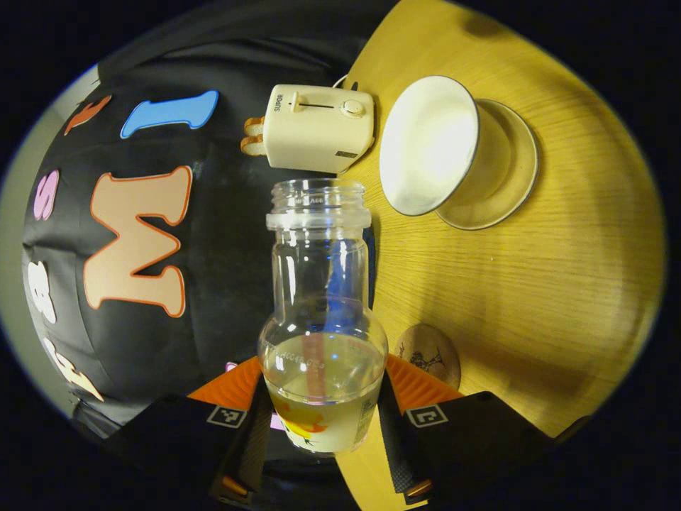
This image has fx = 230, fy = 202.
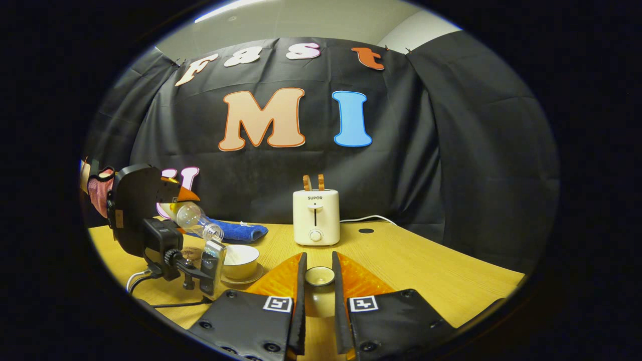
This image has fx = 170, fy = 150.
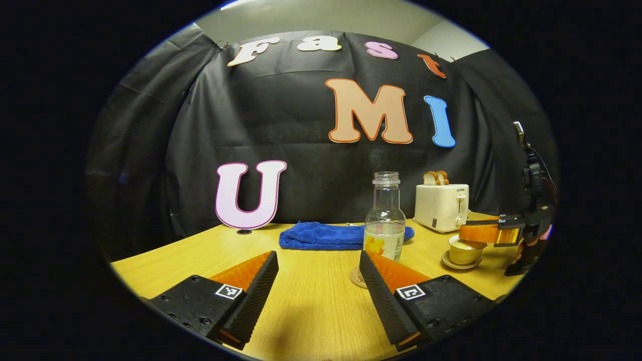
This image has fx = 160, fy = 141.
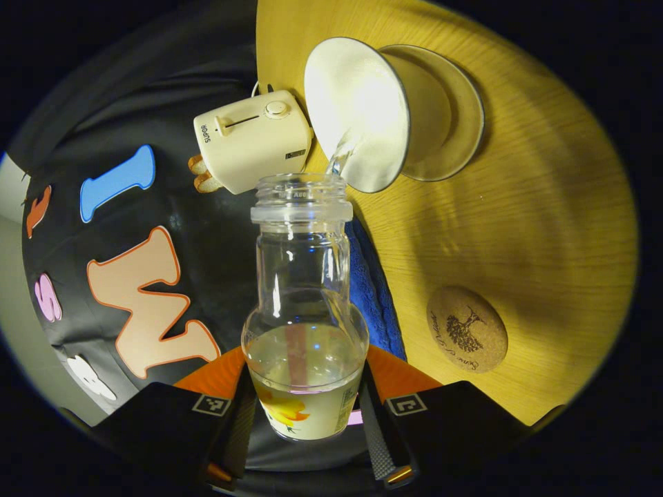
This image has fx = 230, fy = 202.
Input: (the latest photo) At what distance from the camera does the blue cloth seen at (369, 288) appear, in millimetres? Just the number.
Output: 313
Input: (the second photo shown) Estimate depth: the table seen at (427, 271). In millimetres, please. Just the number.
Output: 231
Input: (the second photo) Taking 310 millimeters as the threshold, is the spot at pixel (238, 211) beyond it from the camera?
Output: yes
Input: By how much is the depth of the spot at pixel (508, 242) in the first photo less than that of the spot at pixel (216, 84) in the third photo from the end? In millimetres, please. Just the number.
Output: 457
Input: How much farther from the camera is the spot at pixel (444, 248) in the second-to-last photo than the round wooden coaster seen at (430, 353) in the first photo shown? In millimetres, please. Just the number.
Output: 112
